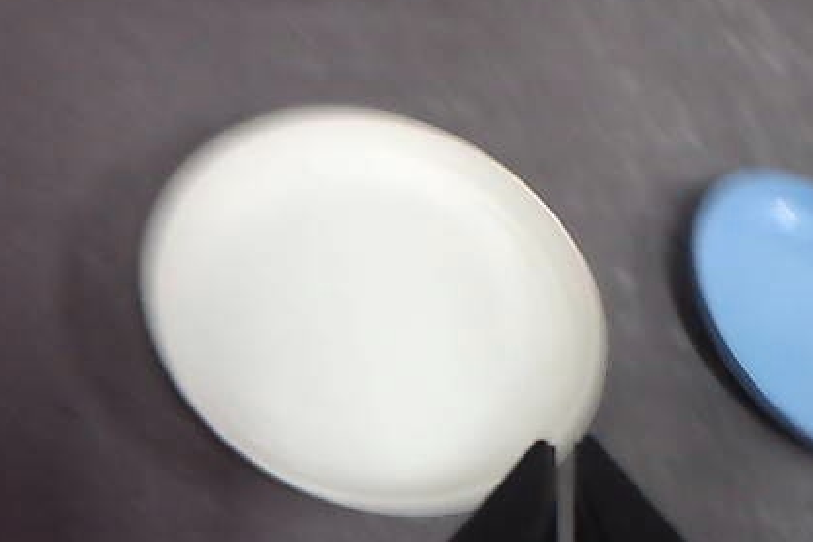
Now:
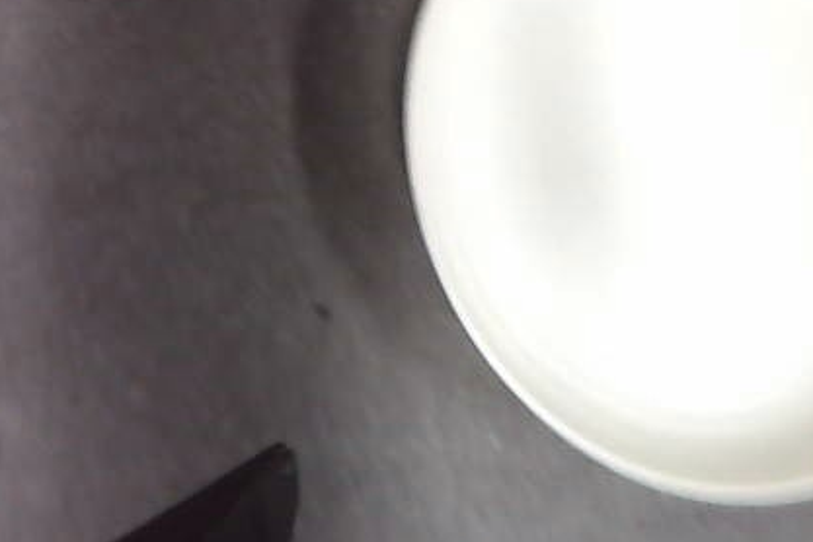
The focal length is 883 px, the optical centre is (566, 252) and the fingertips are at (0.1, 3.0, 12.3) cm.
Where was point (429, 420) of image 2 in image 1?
[152, 486]
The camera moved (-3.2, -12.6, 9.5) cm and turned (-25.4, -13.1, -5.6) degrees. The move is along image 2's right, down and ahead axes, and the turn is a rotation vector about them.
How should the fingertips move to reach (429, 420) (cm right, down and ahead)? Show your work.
Same point in image 1: (152, 486)
Lens distortion: small
With the camera's turn undone = (152, 486) rotated by (25.4, 13.1, 5.6) degrees = (382, 55)
Disparity in y = 55 - 420 = -365 px
Pixels from centre = 55 - 252 = -197 px
Depth = (focal length · move down - pixels from centre · move ahead) / disparity = (883 · (-12.6) - (-197) · 9.5) / (-365) = (-11125.8 - (-1871.5)) / (-365) = -9254.3 / (-365) = 25.4 cm
Right of the camera = (x - centre x) · depth / focal length = (429 - 566) · 25.4 / 883 = -3.9 cm
Down from the camera = (y - centre y) · depth / focal length = (420 - 252) · 25.4 / 883 = 4.8 cm
Offset = (right, down, depth) - fingertips = (-3.9, 4.8, 25.4) - (0.1, 3.0, 12.3) = (-4.0, 1.8, 13.1) cm
Between the fingers? no
